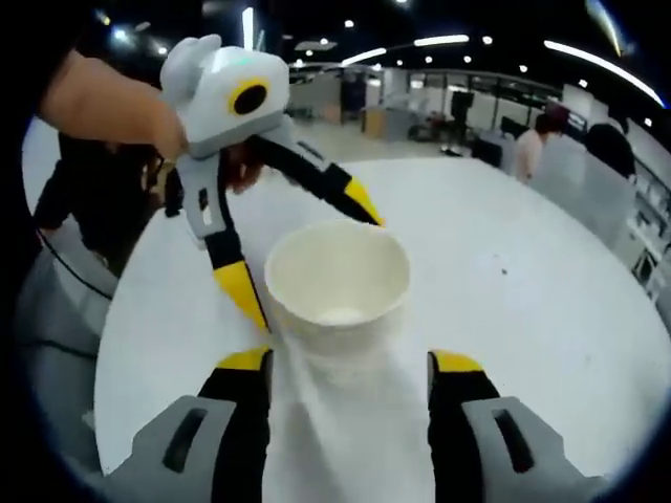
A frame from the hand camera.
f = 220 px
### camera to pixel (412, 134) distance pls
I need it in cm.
467.5 centimetres

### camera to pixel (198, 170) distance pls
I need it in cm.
11.8 centimetres

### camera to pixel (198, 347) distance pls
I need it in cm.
17.7 centimetres

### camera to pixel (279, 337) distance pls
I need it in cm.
19.7 centimetres

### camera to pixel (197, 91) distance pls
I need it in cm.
7.5 centimetres

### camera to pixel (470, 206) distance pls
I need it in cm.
42.3 centimetres

